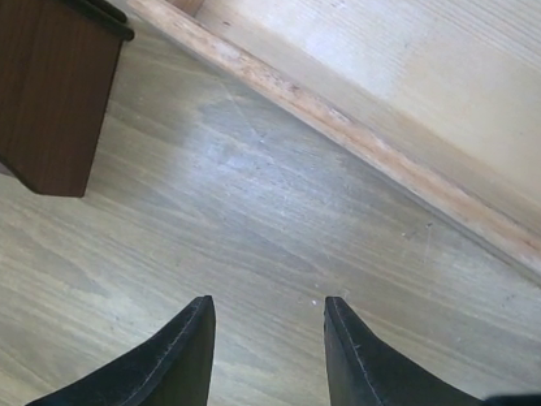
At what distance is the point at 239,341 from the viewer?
0.35m

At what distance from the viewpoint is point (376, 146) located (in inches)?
11.00

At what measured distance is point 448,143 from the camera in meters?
0.31

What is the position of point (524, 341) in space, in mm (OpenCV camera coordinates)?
(154, 83, 297)

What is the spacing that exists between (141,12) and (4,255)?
22.0 cm

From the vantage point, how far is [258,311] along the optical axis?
34.4cm

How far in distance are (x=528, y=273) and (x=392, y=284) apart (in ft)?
0.28

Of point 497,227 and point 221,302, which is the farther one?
point 221,302

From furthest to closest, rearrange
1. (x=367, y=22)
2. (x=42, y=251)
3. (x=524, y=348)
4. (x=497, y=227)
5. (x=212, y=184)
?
(x=42, y=251) > (x=212, y=184) > (x=367, y=22) > (x=524, y=348) > (x=497, y=227)

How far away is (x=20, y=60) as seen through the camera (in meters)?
0.30

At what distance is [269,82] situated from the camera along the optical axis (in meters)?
0.30

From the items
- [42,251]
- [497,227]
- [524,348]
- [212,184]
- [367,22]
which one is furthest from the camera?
[42,251]

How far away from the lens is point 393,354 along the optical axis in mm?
98

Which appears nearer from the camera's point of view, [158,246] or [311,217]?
[311,217]

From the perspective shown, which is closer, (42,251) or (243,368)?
(243,368)

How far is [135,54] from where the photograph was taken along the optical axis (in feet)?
1.27

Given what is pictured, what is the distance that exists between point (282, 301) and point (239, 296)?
1.20 inches

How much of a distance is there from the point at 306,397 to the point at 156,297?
0.417 feet

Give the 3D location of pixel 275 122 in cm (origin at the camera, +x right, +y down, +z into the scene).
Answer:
(0.3, -5.4, 35.2)

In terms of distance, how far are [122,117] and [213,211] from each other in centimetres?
10.1

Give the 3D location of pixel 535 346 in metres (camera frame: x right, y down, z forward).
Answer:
(0.159, 0.086, 0.295)

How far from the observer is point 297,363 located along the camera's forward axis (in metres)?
0.33

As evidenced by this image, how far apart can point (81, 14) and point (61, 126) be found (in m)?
0.07
